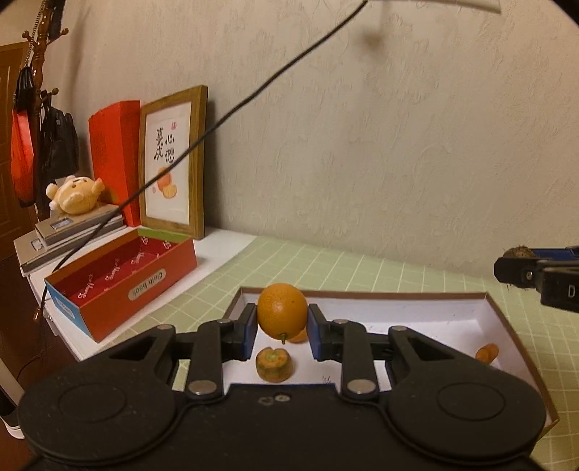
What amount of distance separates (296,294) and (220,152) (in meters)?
0.514

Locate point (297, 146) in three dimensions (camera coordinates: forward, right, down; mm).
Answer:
(492, 24, -190)

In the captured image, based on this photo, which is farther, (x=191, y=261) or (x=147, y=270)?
(x=191, y=261)

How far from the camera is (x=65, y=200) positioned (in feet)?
1.892

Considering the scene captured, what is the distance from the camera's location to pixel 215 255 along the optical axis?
1.684ft

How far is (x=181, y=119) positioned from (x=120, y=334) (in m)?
0.467

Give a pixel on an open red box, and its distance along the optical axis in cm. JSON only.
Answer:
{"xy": [123, 286], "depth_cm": 32.2}

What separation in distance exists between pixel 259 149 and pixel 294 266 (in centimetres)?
25.7

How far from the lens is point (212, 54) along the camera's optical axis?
0.484m

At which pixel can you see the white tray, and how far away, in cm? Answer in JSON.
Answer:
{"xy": [434, 319], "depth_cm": 30.3}

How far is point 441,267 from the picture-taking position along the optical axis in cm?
44.3

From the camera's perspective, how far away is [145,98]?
62.7 cm

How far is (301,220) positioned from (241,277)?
19.0 cm

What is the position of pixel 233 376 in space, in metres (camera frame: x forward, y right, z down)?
(0.253, -0.053, 0.136)

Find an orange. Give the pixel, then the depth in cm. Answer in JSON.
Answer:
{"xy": [282, 316], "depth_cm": 14.0}

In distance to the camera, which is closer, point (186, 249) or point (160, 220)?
point (186, 249)

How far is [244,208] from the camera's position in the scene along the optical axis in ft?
1.993

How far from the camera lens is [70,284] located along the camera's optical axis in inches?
14.55

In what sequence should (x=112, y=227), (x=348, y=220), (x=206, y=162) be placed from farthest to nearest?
(x=112, y=227) → (x=206, y=162) → (x=348, y=220)

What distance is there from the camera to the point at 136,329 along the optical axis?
0.314m
